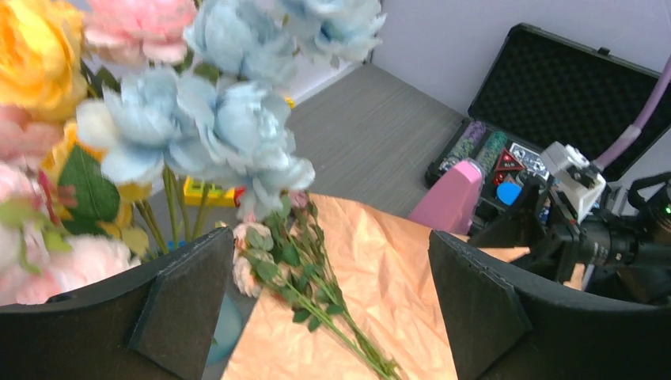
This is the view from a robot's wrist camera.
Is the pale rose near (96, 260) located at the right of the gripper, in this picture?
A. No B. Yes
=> A. No
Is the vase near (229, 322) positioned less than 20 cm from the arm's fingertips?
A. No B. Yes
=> A. No
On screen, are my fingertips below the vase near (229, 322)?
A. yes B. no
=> B. no
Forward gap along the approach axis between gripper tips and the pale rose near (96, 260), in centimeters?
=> 1.2 cm.
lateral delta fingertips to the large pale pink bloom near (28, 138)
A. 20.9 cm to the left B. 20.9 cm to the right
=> A. 20.9 cm to the left
